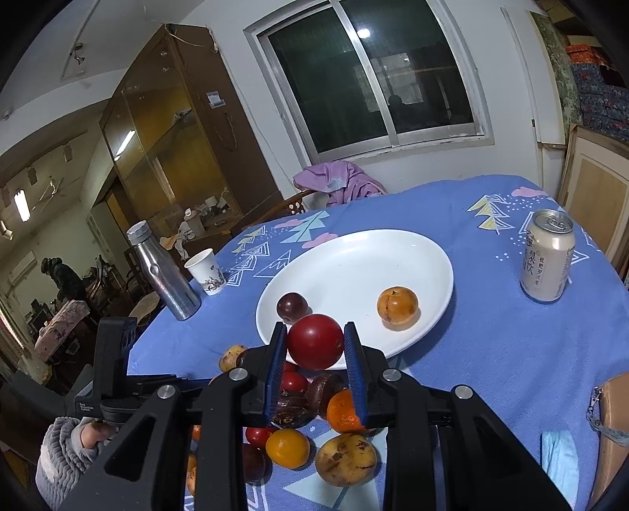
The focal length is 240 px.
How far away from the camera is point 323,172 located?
1.15 meters

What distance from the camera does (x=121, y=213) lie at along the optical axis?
3.09 metres

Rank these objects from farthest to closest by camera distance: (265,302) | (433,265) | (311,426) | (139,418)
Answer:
(265,302) → (433,265) → (311,426) → (139,418)

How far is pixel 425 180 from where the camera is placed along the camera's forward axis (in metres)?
1.21

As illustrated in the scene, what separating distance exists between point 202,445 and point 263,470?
170 millimetres

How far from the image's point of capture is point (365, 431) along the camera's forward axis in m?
0.16

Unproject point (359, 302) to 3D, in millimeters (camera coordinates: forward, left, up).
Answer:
(307, -57, -45)

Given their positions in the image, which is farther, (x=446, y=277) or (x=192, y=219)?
(x=192, y=219)

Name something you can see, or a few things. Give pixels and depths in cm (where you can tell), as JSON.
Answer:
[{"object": "small orange fruit", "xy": [397, 306], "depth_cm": 23.2}, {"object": "red tomato", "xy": [315, 341], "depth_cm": 11.5}, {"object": "white plate", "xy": [354, 251], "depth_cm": 39.6}, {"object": "paper cup", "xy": [205, 271], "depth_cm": 46.8}, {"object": "metal bottle", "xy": [163, 271], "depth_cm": 40.8}, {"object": "drink can", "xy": [547, 255]}]

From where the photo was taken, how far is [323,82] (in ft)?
3.90

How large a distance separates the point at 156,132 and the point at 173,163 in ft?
0.88

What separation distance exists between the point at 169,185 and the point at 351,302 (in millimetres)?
1641

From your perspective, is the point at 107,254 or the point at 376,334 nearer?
the point at 376,334

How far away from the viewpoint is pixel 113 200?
2.96 metres

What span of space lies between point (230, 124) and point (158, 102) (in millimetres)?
532

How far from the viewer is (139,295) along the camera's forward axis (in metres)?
1.79

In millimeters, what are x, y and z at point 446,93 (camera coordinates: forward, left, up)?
(958, -744, 992)

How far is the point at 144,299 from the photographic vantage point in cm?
167.0
